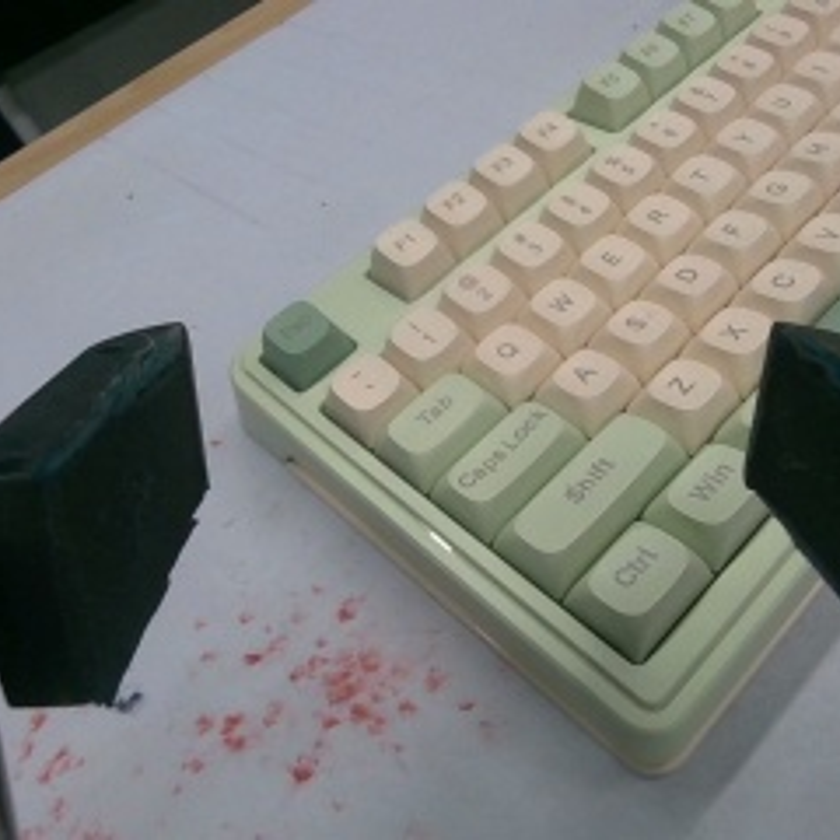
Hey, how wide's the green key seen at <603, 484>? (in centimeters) The width of the green key seen at <603, 484> is 1.6 cm.
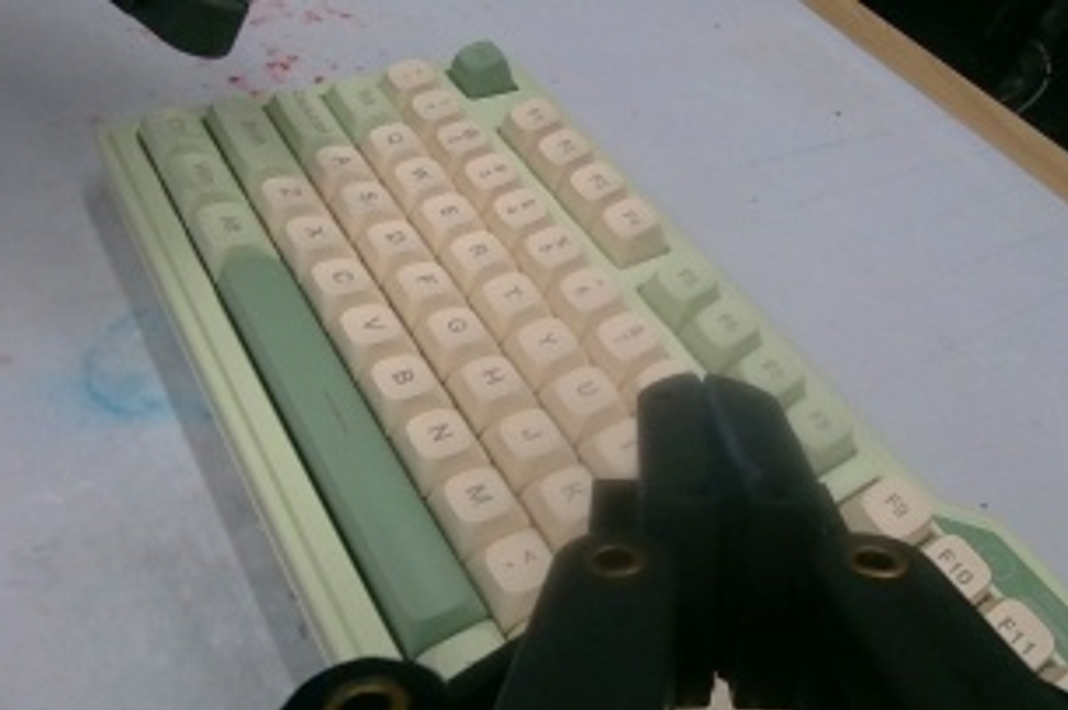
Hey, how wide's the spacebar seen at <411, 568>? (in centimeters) The width of the spacebar seen at <411, 568> is 1.7 cm.
